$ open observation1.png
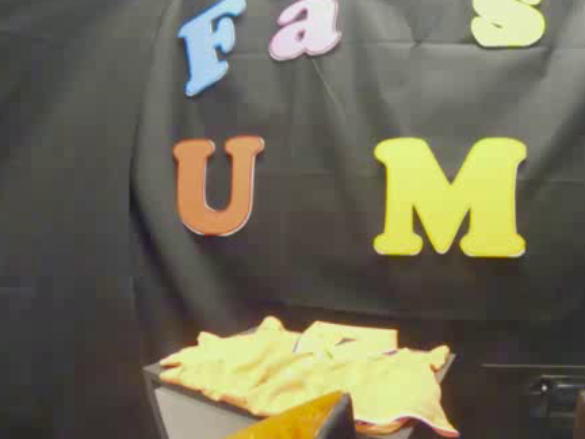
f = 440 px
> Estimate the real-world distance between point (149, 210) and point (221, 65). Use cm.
54
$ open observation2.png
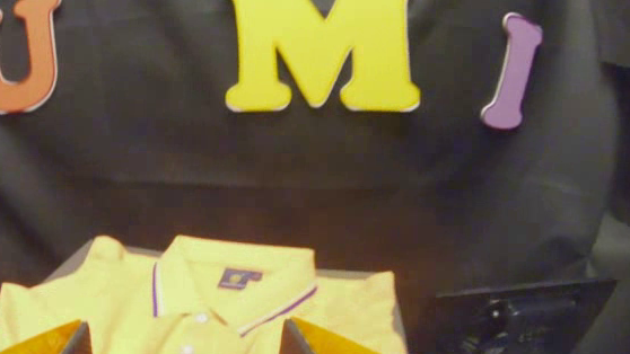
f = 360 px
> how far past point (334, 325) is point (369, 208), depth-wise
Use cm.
48
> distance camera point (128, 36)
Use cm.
58
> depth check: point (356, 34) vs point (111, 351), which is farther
point (356, 34)
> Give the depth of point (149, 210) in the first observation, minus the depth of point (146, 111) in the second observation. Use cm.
71
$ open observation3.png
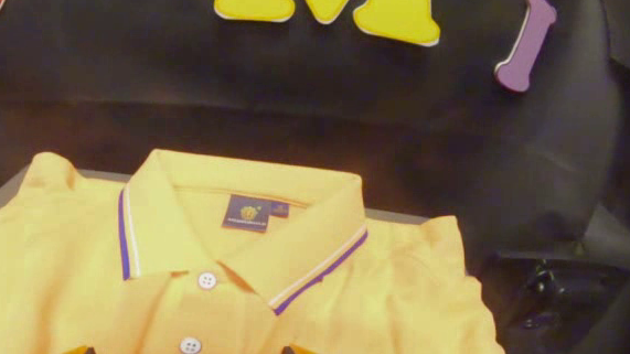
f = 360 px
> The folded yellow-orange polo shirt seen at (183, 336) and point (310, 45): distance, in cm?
52
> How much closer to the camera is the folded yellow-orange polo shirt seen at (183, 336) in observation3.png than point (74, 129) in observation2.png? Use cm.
51
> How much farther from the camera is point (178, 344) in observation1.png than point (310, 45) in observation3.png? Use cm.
83
